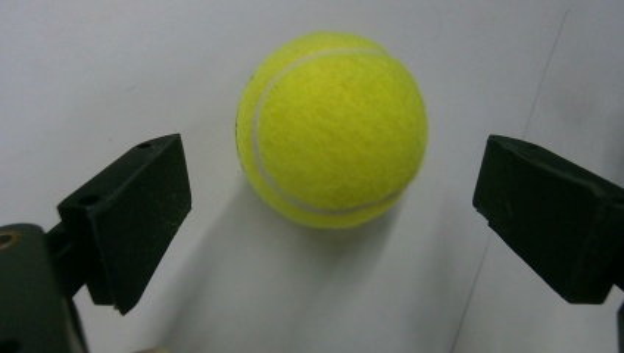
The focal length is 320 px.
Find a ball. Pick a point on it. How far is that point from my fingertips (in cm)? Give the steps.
Where the fingertips would meet: pixel (325, 162), depth ≈ 10.8 cm
Ball: pixel (333, 130), depth ≈ 8.3 cm
Ahead = object depth - fingertip depth = 8.3 - 10.8 = -2.5 cm
Right of the fingertips ≈ 0.1 cm
Down from the fingertips ≈ -0.7 cm
Straight-line distance = √(ahead² + right² + down²) = √((-2.5)² + 0.1² + (-0.7)²) = 2.6 cm
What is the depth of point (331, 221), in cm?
10.3
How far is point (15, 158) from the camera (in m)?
0.128
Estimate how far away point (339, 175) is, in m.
0.087
